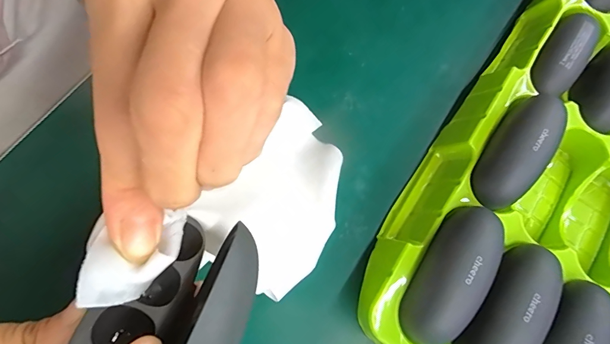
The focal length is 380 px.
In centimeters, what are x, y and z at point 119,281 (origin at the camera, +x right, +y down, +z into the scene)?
(-5.6, 3.3, 11.5)

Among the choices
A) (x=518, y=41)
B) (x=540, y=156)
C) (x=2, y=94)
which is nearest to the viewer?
(x=540, y=156)

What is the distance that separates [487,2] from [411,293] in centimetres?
19.8

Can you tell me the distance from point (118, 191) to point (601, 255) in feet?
0.781

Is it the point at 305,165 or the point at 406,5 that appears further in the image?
the point at 406,5

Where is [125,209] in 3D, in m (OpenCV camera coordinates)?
(-0.055, 0.012, 0.118)

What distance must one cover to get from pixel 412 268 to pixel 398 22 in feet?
0.532

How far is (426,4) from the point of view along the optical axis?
0.824 feet

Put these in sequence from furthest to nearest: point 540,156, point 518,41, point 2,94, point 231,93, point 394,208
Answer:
point 2,94 → point 518,41 → point 394,208 → point 540,156 → point 231,93

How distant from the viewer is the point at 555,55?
8.27 inches

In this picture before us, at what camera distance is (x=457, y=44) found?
0.243m

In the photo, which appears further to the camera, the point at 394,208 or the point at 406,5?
the point at 406,5

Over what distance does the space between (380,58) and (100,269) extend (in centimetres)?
19.4

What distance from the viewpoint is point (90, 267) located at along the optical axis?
4.51 inches

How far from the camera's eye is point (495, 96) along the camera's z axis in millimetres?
208

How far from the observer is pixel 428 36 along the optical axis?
0.805 ft

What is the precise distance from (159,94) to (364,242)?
0.466 ft

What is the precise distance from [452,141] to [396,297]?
0.300 ft

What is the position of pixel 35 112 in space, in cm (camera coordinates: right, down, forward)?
(-20.3, -4.5, 28.8)

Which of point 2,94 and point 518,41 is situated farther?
point 2,94

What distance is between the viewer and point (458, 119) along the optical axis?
220 mm

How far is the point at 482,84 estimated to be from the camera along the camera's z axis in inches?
8.84

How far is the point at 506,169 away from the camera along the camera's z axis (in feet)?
0.592
